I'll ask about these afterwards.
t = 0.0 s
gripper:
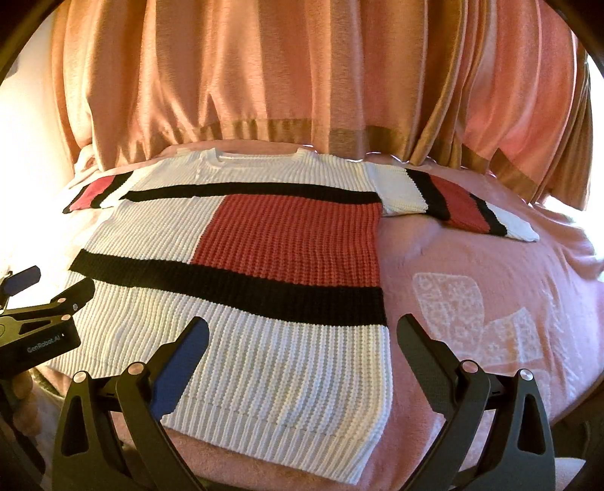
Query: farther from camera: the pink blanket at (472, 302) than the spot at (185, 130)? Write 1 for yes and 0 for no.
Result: 0
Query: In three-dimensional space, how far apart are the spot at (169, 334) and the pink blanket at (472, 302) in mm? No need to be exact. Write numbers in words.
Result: three hundred forty-nine millimetres
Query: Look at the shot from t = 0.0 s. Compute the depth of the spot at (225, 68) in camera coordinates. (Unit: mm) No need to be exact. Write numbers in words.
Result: three hundred ninety-seven millimetres
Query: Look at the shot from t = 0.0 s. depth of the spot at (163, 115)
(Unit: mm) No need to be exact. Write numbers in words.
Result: four hundred forty-seven millimetres
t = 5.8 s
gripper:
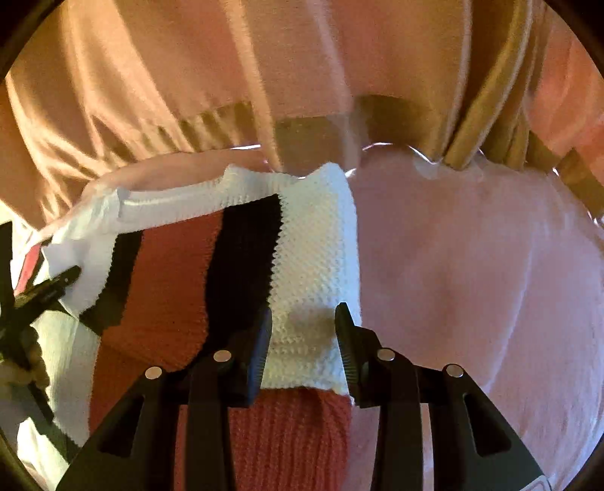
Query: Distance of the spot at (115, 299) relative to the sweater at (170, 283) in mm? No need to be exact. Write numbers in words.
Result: seventy-six millimetres
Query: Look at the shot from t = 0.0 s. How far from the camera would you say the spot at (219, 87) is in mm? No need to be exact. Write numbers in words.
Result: four hundred thirty-two millimetres
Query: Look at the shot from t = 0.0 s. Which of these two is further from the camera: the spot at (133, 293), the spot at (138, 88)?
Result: the spot at (138, 88)
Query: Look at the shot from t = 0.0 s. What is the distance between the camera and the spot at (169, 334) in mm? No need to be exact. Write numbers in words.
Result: one hundred eighty-five millimetres
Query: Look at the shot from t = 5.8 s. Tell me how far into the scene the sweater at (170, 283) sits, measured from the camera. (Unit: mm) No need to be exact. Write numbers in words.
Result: one hundred eighty-three millimetres
